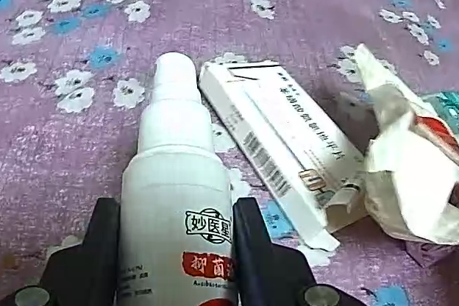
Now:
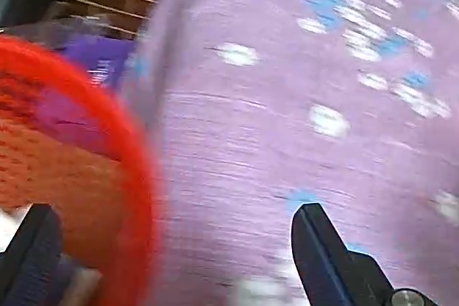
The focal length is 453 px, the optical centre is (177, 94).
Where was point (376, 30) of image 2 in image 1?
[70, 2]
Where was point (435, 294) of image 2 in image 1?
out of view
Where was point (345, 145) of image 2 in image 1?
out of view
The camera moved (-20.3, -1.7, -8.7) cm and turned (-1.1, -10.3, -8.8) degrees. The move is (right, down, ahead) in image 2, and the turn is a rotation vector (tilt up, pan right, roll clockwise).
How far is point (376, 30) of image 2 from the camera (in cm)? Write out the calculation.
Same point in image 1: (70, 2)
Lens distortion: too large to triangulate
Depth by eye ≈ 40.9 cm
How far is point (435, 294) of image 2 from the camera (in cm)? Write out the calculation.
Same point in image 1: out of view, so can't triangulate
Depth by eye ≈ 20.3 cm
